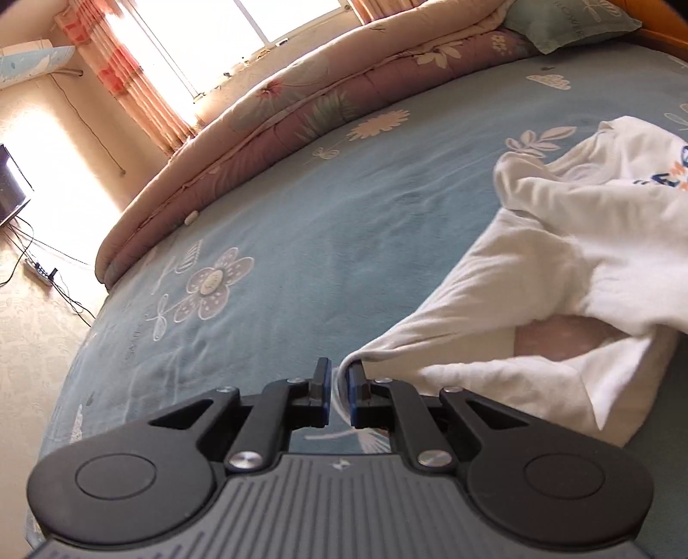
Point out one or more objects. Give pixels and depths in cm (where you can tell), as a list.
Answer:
- folded pink floral quilt (323,99): 72.3 cm
- power strip (41,270)

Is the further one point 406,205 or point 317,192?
point 317,192

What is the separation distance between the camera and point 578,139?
29.8 cm

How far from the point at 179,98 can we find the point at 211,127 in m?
1.74

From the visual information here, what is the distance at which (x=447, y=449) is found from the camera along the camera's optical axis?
0.06 m

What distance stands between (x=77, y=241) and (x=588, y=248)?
2.13 meters

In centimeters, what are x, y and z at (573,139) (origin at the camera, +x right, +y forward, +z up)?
(30.6, 30.4, 19.8)

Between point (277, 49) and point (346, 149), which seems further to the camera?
point (277, 49)

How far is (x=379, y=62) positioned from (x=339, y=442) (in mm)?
847

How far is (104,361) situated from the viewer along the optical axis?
0.57 metres

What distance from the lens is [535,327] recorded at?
18.7cm

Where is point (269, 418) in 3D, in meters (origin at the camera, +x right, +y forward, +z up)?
(-0.018, 0.077, -0.033)

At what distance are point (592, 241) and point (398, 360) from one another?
0.17m

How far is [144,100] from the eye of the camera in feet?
5.68

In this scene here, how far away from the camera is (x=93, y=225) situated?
5.098 ft

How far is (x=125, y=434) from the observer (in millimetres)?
60

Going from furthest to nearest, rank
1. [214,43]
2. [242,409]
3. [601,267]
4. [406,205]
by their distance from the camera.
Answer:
[214,43] → [406,205] → [601,267] → [242,409]

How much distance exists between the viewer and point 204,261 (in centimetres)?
58.5
